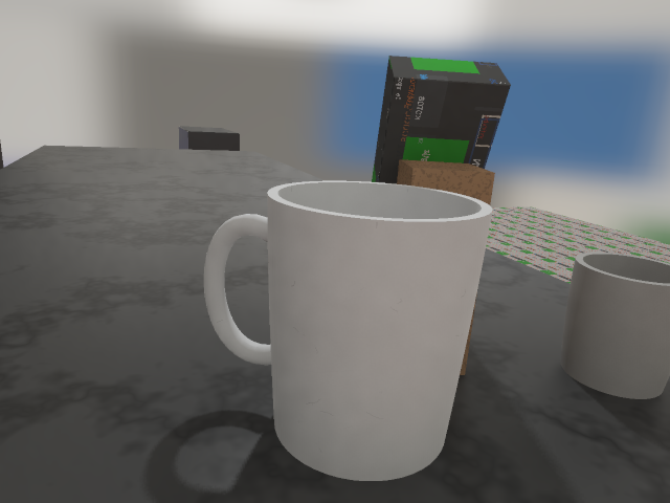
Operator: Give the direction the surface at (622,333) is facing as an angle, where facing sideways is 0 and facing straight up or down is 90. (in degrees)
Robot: 3 degrees
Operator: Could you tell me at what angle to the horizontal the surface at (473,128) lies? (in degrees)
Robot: 64 degrees
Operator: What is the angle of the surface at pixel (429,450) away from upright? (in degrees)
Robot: 4 degrees
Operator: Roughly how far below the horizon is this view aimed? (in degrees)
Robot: 16 degrees
